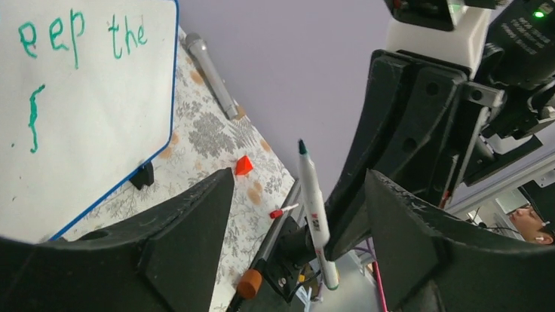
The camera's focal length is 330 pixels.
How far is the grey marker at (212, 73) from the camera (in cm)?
80.4
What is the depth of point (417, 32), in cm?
19.3
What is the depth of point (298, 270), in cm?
59.8
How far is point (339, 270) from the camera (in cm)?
76.8
